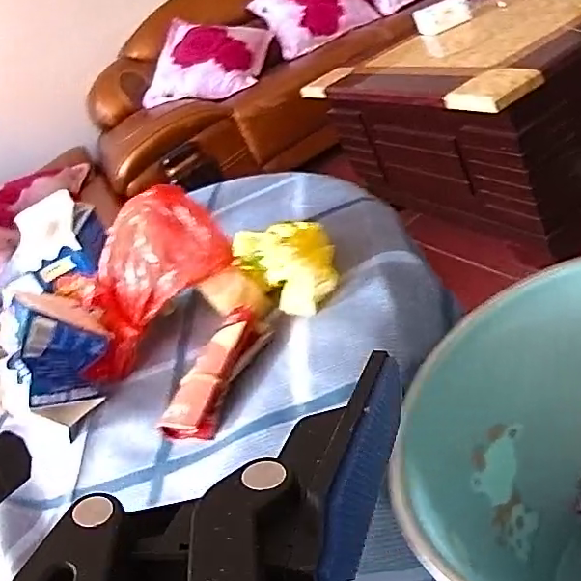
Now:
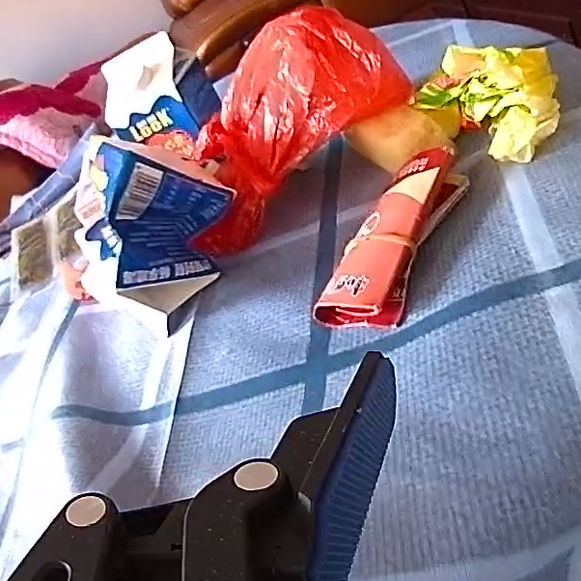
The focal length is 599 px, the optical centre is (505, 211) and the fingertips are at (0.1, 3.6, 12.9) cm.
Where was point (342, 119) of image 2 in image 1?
[183, 280]
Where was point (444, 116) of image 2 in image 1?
[257, 276]
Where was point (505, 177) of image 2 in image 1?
[292, 327]
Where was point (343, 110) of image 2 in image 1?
[183, 274]
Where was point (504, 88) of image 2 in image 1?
[276, 264]
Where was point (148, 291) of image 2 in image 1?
[52, 410]
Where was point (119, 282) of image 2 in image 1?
[30, 402]
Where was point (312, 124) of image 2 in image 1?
[162, 284]
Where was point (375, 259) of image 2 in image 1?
[195, 392]
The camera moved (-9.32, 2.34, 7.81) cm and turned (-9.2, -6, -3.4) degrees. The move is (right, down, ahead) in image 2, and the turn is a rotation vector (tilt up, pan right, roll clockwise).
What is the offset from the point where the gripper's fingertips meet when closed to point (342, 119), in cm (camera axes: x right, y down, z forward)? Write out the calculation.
In image 1: (183, 280)
Lens distortion: too large to triangulate
Depth ≈ 30.2 cm
Right of the camera ≈ -8.5 cm
Down from the camera ≈ -4.8 cm
From the fingertips = (right, down, depth) - fingertips = (-8.5, -4.8, 30.2) - (0.1, 3.6, 12.9) = (-8.6, -8.4, 17.3) cm
Between the fingers? no
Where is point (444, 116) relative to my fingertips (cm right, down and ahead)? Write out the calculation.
In image 1: (257, 276)
Lens distortion: too large to triangulate
Depth ≈ 32.2 cm
Right of the camera = (x - centre x) * depth / focal length = (444 - 505) * 32.2 / 599 = -3.3 cm
Down from the camera = (y - centre y) * depth / focal length = (116 - 211) * 32.2 / 599 = -5.1 cm
From the fingertips = (right, down, depth) - fingertips = (-3.3, -5.1, 32.2) - (0.1, 3.6, 12.9) = (-3.4, -8.7, 19.3) cm
Between the fingers? no
